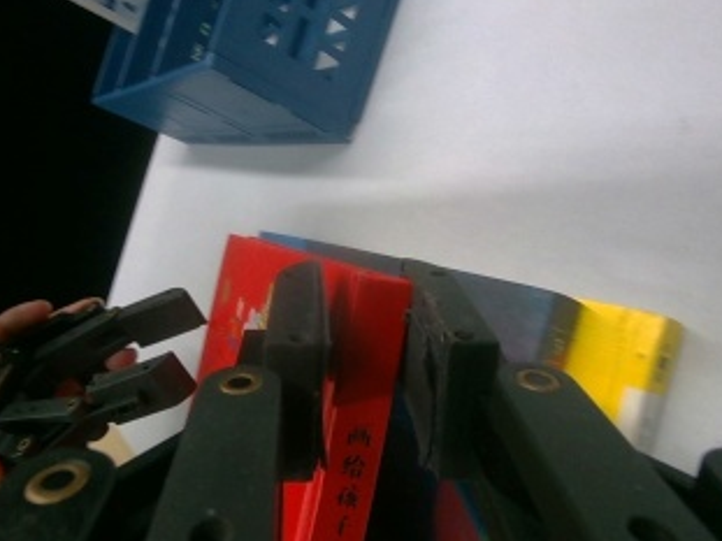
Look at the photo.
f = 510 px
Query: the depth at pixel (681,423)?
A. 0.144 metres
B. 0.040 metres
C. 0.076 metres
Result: A.
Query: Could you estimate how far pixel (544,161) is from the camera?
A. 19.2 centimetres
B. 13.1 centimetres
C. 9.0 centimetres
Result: A.
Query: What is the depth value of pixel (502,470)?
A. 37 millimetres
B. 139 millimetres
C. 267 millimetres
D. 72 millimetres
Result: D.
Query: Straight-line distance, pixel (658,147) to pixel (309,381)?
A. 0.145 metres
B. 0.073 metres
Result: A.
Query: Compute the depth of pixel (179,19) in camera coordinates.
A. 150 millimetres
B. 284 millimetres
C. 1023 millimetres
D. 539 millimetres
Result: B.
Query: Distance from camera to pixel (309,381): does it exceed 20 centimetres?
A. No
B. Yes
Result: A.
